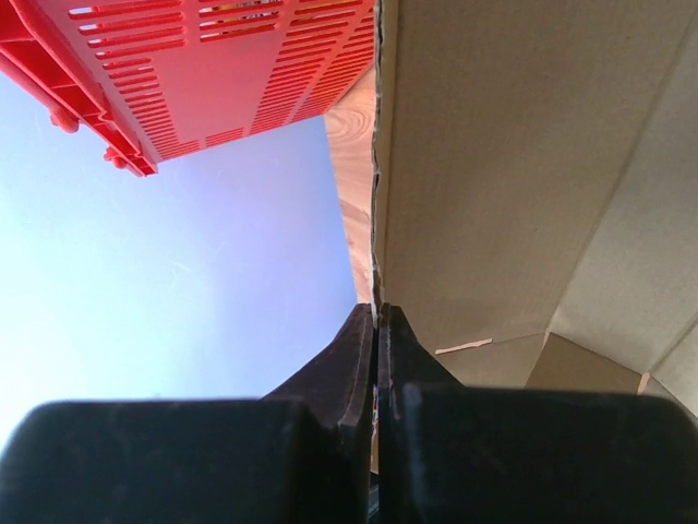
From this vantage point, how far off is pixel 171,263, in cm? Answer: Approx. 68.1 centimetres
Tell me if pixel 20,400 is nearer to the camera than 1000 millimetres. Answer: Yes
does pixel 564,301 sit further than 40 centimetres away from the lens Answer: No
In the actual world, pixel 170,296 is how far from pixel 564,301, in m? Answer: Approx. 0.592 metres
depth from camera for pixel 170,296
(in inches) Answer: Approx. 27.2 inches
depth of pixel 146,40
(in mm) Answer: Approx. 227 millimetres
